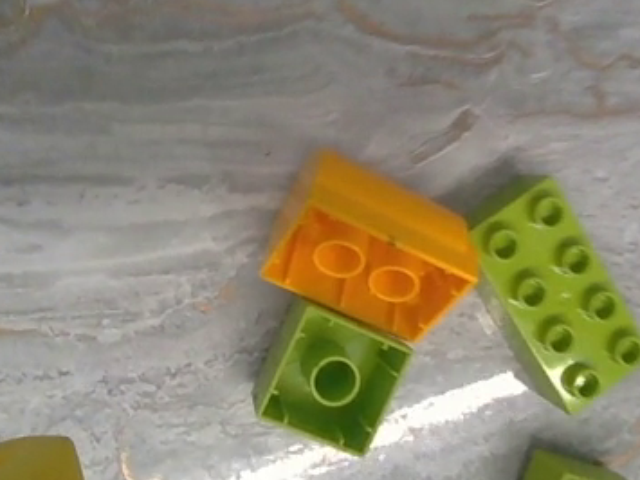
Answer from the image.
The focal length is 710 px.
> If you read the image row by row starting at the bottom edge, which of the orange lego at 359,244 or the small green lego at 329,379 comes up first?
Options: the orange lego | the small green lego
the small green lego
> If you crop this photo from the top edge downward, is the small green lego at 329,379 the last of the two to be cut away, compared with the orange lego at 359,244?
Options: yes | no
yes
